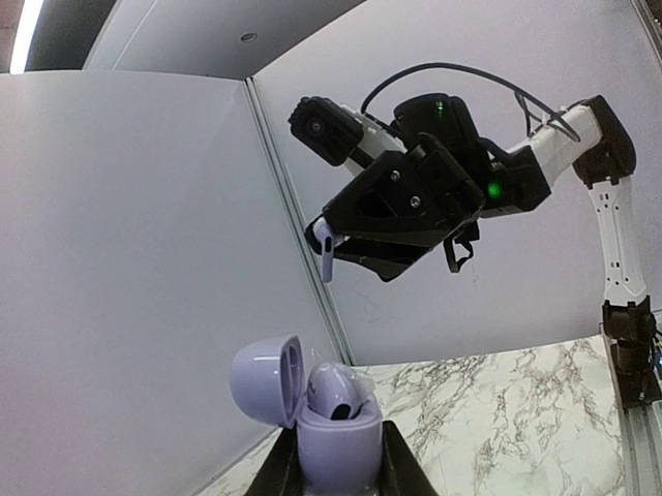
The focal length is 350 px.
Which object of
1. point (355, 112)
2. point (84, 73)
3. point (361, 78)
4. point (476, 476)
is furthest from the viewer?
point (361, 78)

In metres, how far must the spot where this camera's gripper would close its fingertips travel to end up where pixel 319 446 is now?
0.03

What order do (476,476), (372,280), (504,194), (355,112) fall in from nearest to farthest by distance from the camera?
(355,112), (504,194), (476,476), (372,280)

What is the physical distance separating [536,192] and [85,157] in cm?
77.4

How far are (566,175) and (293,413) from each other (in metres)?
0.75

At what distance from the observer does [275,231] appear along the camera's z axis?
3.164 ft

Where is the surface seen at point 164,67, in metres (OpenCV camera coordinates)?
(-1.261, -1.368, 2.090)

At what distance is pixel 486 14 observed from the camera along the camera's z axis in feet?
1.94

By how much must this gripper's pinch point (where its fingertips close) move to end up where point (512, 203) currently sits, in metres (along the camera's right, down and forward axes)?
(0.160, -0.101, 0.198)

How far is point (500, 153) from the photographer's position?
0.955 ft

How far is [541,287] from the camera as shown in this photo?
2.285 ft

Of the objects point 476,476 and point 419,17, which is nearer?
point 476,476

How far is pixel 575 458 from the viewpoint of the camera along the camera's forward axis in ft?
1.13

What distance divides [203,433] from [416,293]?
61.3 cm

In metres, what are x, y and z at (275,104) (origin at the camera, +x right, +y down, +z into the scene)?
(-0.183, -0.445, 0.962)

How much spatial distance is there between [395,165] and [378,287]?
750 millimetres

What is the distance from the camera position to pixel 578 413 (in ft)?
1.39

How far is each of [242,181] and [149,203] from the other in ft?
0.95

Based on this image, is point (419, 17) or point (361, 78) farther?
point (361, 78)

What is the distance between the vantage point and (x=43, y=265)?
47.5 centimetres

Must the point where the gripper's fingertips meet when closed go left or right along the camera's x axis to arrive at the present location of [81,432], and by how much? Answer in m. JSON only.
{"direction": "left", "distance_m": 0.456}

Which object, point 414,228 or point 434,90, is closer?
point 414,228

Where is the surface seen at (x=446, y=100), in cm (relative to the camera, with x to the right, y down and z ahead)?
(9.6, -13.6, 27.8)

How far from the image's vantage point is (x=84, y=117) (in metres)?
0.57

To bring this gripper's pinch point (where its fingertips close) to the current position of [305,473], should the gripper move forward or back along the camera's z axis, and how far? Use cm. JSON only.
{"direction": "back", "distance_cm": 1.9}

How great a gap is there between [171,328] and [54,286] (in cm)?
25.7

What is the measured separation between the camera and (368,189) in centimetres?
20.3
